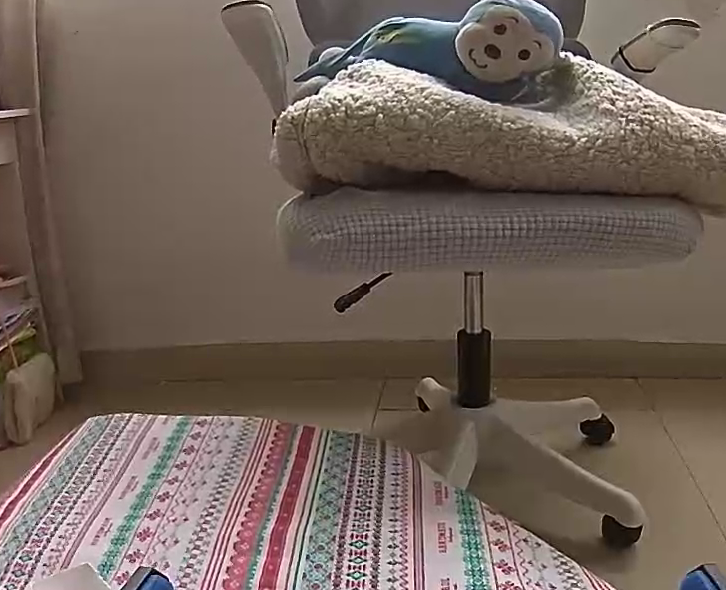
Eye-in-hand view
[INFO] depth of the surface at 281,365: 1.47 m
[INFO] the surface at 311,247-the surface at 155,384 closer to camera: the surface at 311,247
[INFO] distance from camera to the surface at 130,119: 1.35 m
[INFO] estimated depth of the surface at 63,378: 1.43 m
